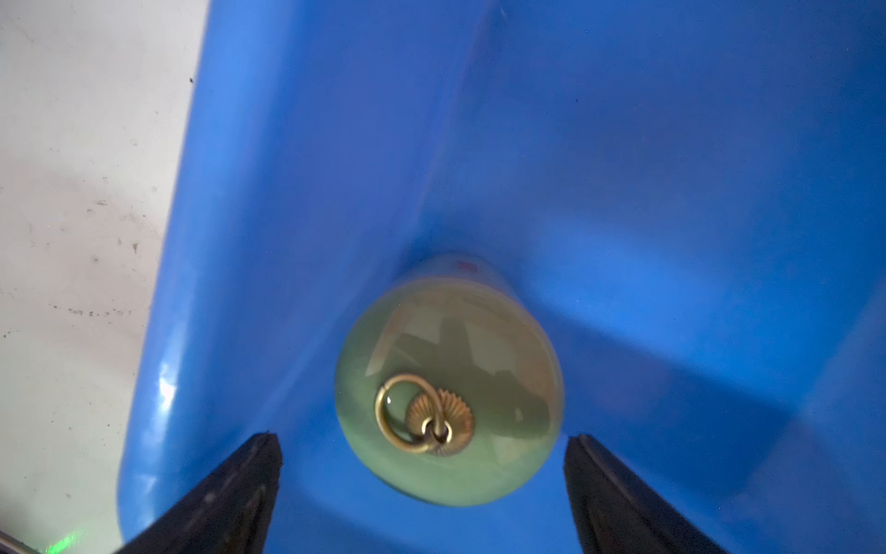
Q: would 3 centimeters of forward travel leave the gripper short of the pale green tea canister at [448, 354]
A: No.
Q: The pale green tea canister at [448, 354]: does the gripper go up or down in its camera picture to point straight at it?
A: Up.
Q: Compute the lateral displacement of the pale green tea canister at [448, 354] from the center of the fingertips. Give it in centimeters.
A: Right by 0.6 centimeters.
